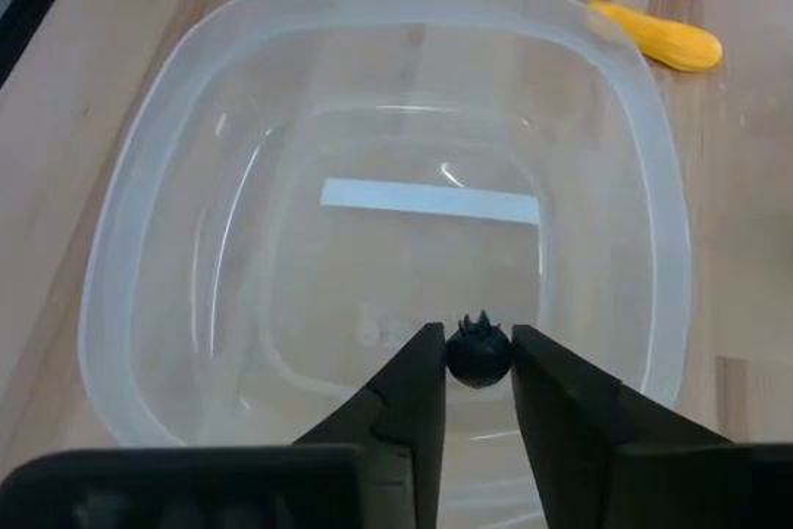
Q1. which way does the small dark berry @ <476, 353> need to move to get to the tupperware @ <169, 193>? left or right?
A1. Left.

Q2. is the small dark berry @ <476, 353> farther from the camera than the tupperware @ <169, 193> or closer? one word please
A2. Closer.

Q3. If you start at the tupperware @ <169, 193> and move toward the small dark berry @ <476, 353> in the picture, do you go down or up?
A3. Down.

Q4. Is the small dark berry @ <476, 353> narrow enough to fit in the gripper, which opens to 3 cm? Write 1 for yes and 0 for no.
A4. 1

